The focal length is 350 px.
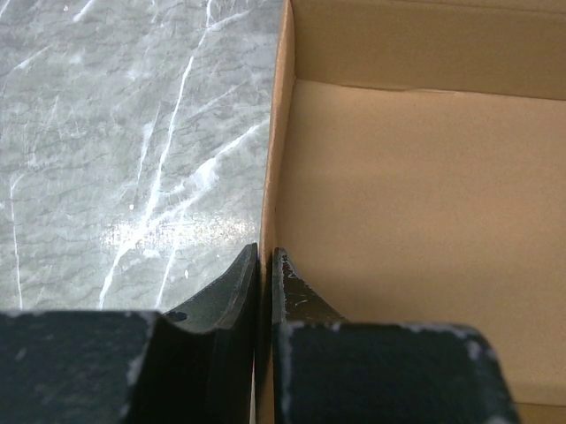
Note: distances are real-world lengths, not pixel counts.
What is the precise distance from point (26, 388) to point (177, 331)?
0.044 ft

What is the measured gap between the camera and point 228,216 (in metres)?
0.199

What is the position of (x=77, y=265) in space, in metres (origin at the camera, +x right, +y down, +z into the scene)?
(-0.114, 0.029, 0.192)

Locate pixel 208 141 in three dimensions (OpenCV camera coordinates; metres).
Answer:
(-0.044, -0.043, 0.205)

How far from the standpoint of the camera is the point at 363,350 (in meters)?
0.032

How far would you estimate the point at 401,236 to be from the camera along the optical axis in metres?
0.196

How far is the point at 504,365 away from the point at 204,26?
0.869ft

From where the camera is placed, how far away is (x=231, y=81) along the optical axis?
21.2 cm

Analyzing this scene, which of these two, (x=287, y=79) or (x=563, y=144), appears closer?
(x=287, y=79)

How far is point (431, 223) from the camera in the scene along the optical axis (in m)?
0.198

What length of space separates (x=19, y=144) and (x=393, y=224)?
224mm

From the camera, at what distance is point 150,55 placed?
21.3cm

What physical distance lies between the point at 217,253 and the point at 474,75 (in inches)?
7.13

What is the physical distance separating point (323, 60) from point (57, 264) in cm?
18.8

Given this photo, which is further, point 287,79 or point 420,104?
point 420,104

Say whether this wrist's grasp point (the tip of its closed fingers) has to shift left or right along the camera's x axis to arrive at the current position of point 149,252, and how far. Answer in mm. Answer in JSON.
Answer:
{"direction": "left", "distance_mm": 68}

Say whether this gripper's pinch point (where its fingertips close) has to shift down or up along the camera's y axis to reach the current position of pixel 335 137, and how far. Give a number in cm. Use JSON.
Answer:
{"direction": "up", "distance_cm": 6.3}

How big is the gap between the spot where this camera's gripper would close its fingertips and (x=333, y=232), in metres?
0.058

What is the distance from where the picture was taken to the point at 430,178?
20.2 cm

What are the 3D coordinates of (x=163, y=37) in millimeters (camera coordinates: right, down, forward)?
(-74, -111, 215)

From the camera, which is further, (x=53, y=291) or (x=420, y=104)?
(x=420, y=104)

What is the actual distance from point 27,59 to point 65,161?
0.232 ft

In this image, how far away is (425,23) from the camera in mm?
171

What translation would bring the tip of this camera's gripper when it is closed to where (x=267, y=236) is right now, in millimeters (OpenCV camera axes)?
(-1, -8, 8)

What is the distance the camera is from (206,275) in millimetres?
193
